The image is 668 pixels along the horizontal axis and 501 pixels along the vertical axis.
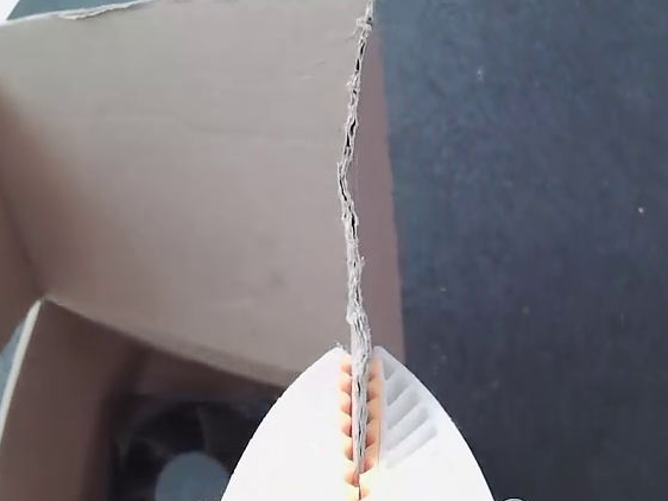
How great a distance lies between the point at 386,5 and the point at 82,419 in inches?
12.21

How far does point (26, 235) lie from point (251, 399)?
4.85 inches

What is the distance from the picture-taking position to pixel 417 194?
33.5cm

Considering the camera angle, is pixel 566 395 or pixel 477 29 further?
pixel 477 29

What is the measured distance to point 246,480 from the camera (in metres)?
0.110

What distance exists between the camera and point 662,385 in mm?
256

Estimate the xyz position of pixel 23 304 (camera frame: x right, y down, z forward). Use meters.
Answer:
(-0.134, 0.023, 0.251)

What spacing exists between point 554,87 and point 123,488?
0.307 meters

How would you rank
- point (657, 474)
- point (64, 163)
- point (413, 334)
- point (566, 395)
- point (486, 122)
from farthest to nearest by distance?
1. point (486, 122)
2. point (413, 334)
3. point (566, 395)
4. point (657, 474)
5. point (64, 163)

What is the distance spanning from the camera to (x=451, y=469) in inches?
4.36

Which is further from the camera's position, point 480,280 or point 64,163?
point 480,280

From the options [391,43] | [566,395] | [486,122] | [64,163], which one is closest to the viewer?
[64,163]

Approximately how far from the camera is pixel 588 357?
0.895 feet

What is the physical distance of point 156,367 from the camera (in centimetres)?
31.2

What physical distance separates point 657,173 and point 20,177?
0.296 metres

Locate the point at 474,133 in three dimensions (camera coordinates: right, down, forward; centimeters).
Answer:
(7.5, -6.3, 34.0)

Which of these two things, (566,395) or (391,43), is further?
(391,43)

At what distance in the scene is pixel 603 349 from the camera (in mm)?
272

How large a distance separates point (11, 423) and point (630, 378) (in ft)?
0.894

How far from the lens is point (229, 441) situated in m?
0.272

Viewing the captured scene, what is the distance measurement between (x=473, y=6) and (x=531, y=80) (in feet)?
0.237

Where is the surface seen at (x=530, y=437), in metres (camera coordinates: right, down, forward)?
(0.086, 0.082, 0.267)

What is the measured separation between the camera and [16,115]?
20.0 centimetres
